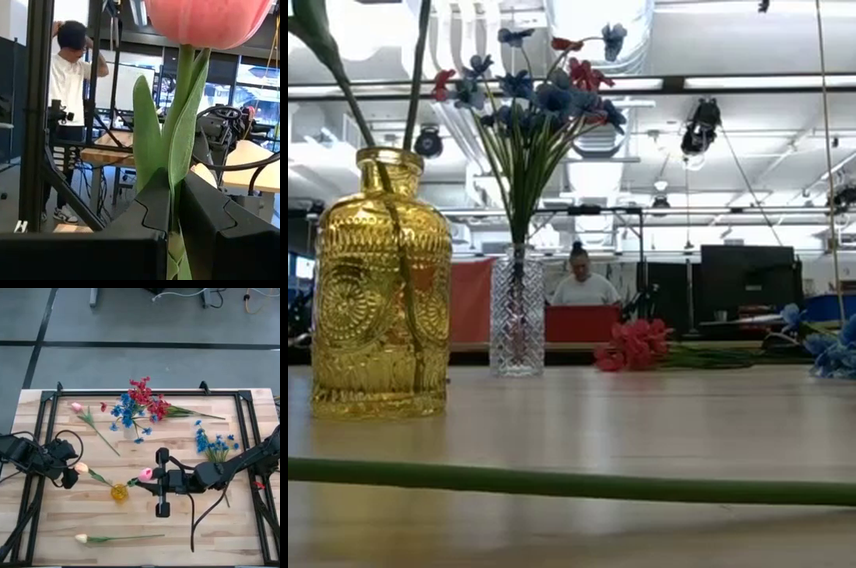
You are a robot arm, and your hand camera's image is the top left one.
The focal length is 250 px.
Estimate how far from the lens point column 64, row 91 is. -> About 1831 millimeters
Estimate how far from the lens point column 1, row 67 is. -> About 3141 millimeters
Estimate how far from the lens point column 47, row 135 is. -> About 510 millimeters
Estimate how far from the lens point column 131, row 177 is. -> About 2991 millimeters
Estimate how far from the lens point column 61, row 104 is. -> About 1809 millimeters
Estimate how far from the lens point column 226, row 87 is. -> About 4745 millimeters
